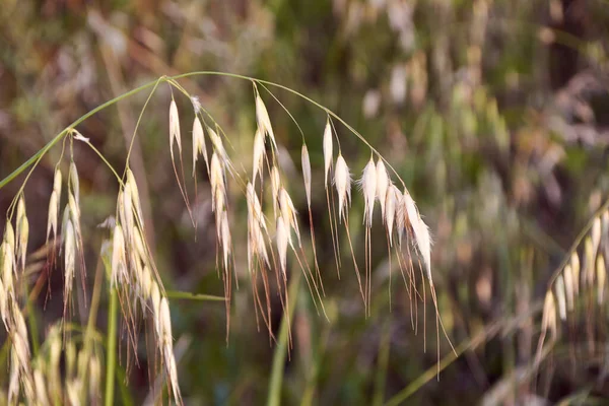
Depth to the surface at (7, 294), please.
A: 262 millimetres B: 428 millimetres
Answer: A: 262 millimetres
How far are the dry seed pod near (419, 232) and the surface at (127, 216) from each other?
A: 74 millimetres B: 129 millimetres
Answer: A: 74 millimetres
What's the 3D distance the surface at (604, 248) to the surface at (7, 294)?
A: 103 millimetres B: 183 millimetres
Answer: B: 183 millimetres
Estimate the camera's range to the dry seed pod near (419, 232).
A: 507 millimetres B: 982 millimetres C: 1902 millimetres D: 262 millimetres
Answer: D: 262 millimetres
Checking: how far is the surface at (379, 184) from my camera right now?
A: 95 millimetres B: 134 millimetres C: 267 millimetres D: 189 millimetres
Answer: C: 267 millimetres
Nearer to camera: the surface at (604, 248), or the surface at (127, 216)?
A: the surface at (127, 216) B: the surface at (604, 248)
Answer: A: the surface at (127, 216)
